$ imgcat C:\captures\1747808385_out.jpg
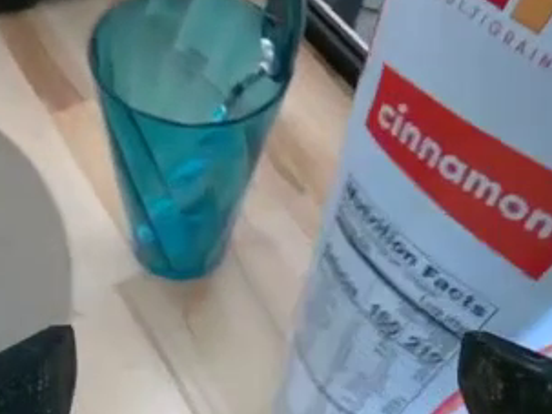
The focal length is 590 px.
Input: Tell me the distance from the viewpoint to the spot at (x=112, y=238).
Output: around 382 millimetres
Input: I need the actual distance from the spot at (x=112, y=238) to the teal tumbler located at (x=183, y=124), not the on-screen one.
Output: around 166 millimetres
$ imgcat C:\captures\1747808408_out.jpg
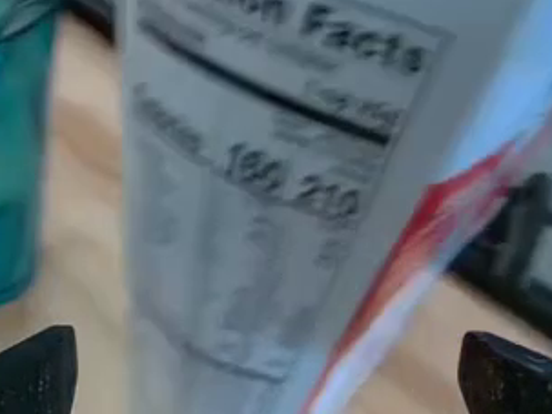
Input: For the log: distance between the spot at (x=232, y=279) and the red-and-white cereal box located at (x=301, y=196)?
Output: around 26 millimetres
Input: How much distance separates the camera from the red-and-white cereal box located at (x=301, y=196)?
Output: around 92 millimetres
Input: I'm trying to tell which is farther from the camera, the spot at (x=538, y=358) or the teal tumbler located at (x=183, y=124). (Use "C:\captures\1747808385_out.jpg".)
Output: the teal tumbler located at (x=183, y=124)
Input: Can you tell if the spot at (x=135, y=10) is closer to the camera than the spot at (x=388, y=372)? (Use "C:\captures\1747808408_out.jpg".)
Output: yes
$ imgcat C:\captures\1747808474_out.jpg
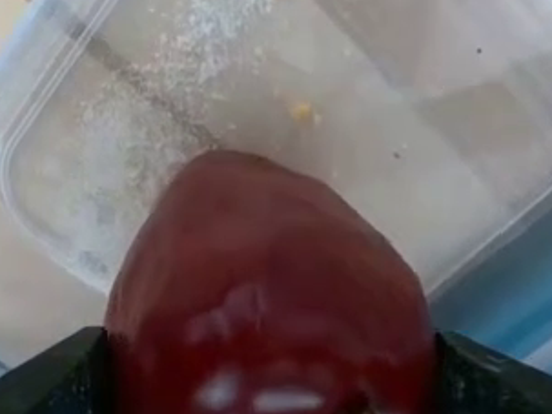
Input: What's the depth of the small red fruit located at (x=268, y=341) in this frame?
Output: around 84 millimetres
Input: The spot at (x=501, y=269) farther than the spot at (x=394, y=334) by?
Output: around 69 millimetres
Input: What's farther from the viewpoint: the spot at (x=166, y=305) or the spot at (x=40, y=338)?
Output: the spot at (x=40, y=338)
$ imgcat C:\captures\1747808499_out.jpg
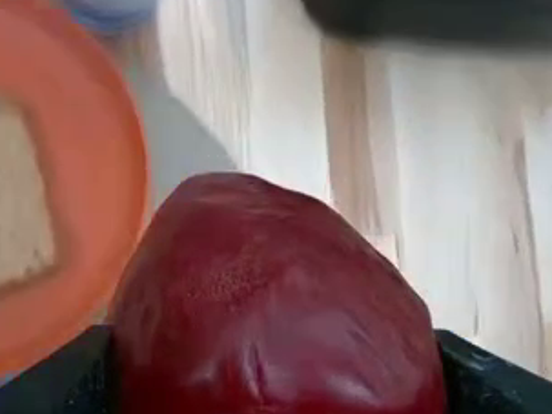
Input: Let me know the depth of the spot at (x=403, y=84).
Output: around 378 millimetres
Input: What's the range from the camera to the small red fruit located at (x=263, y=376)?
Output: around 76 millimetres
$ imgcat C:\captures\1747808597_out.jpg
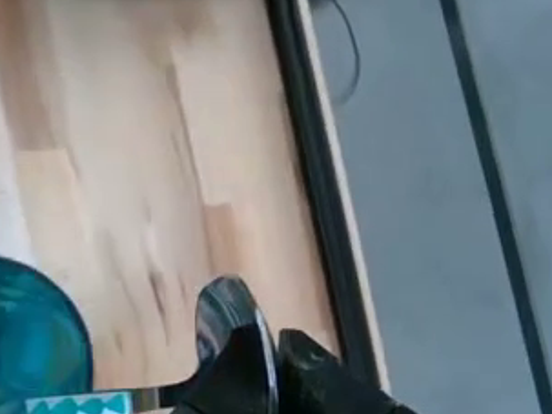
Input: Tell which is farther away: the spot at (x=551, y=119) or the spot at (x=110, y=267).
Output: the spot at (x=551, y=119)
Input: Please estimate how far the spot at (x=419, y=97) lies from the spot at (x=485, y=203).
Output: around 404 millimetres
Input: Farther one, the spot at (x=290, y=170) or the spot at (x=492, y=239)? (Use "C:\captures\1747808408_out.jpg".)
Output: the spot at (x=492, y=239)
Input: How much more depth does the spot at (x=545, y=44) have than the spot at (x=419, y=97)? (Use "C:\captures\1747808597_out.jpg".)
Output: around 395 millimetres
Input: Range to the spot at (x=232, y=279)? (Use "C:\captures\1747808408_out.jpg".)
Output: around 109 millimetres
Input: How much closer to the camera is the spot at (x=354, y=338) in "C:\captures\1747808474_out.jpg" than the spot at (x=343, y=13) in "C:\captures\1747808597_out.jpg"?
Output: 1651 millimetres
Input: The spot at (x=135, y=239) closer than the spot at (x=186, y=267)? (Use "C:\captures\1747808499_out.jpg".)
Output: no
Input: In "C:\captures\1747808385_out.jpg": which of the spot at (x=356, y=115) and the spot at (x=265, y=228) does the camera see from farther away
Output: the spot at (x=265, y=228)
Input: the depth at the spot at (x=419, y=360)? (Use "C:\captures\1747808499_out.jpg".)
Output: around 86 millimetres
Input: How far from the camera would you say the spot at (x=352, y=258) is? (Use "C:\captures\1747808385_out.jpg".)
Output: around 144 millimetres
